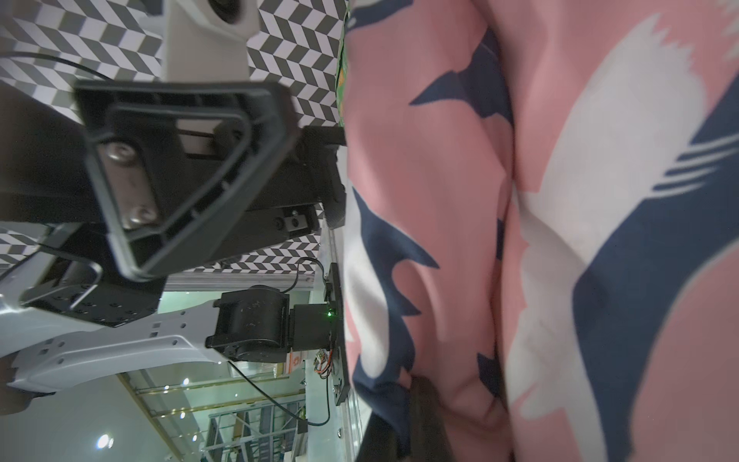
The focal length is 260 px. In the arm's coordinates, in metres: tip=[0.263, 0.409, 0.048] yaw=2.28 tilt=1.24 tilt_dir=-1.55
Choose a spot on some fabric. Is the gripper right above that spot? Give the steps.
Fabric: at (560, 199)
Where the gripper would land: (385, 384)
Offset right in the picture ≈ 0.048 m
Offset up in the picture ≈ 0.056 m
Picture right, in the arm's axes = (cos(yaw), sin(yaw)) = (cos(2.28), sin(2.28)) = (-0.651, 0.759)
Picture up, in the arm's axes = (-sin(yaw), cos(yaw)) = (-0.759, -0.651)
Move = offset right × picture right + offset up × picture up = 0.048 × (-0.651, 0.759) + 0.056 × (-0.759, -0.651) = (-0.074, 0.000) m
New position = tip + move = (0.263, 0.409) + (-0.074, 0.000) = (0.189, 0.409) m
Distance to move = √((-0.074)² + 0.000²) = 0.074 m
Lined up (within 0.02 m)? 0.074 ≥ 0.02, so no
